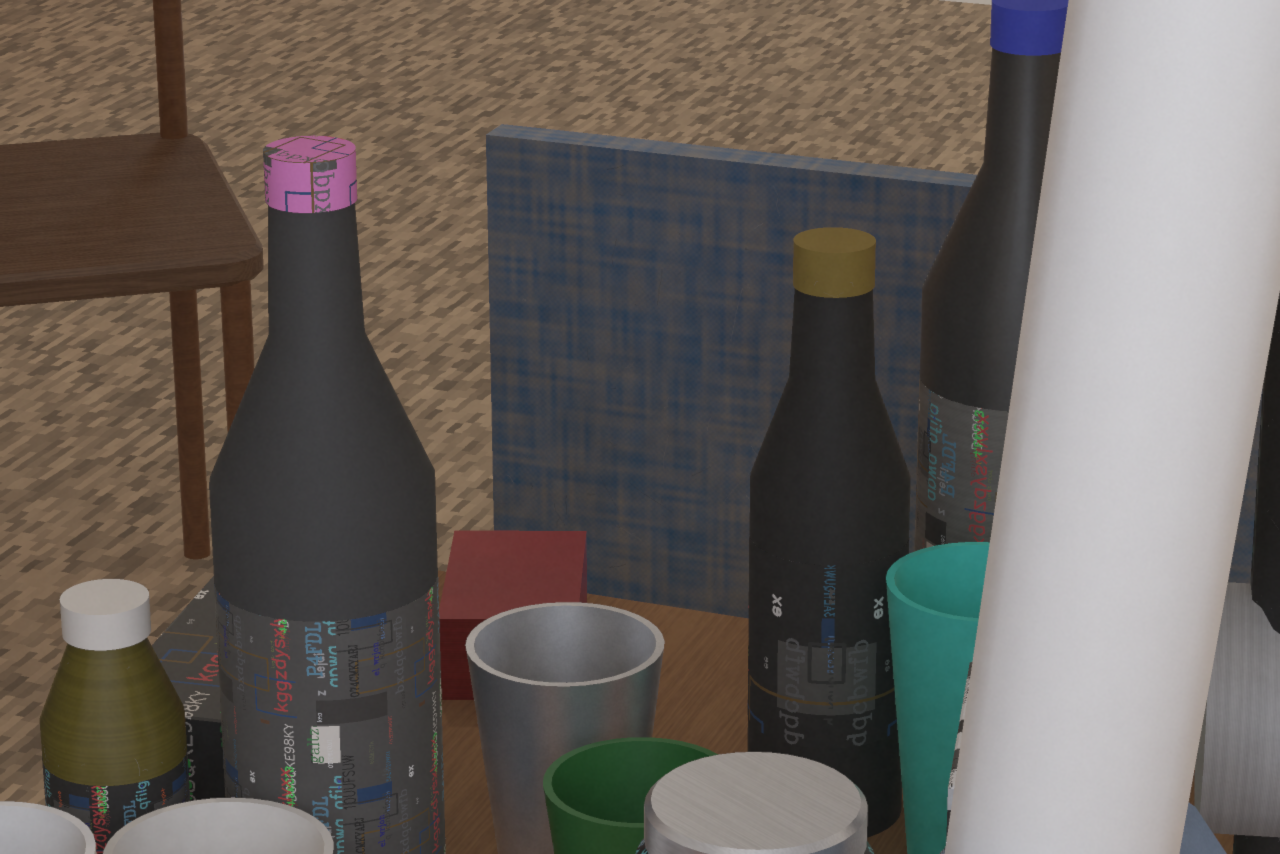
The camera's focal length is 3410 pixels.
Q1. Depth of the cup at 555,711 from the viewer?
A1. The cup at 555,711 sits about 1.22 meters away.

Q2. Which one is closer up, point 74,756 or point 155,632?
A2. Point 74,756, I think.

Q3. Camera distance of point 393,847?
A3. It's about 1.16 meters away.

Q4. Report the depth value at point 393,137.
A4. I'd estimate 5.05 meters.

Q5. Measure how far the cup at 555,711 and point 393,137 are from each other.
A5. That's roughly 3.88 meters.

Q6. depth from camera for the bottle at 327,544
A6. Somewhere near 1.12 meters.

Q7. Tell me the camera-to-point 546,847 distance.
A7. Somewhere near 1.25 meters.

